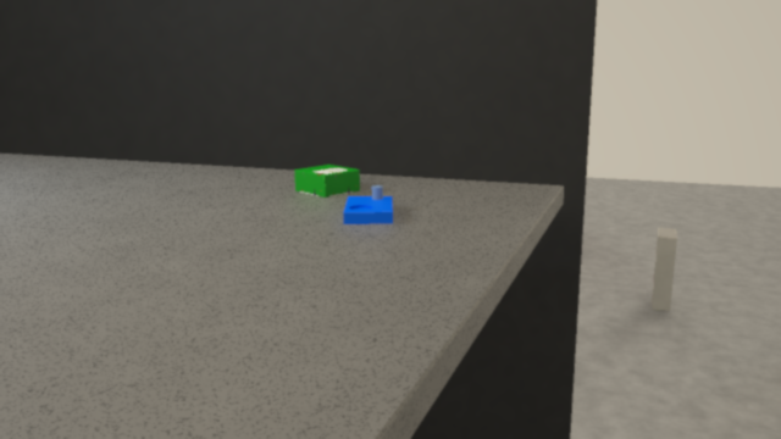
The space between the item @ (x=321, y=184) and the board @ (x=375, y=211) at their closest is 7 centimeters.
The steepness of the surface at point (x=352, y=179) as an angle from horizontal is 90 deg.
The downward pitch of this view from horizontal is 14 deg.
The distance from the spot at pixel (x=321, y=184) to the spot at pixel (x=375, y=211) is 18 centimeters.
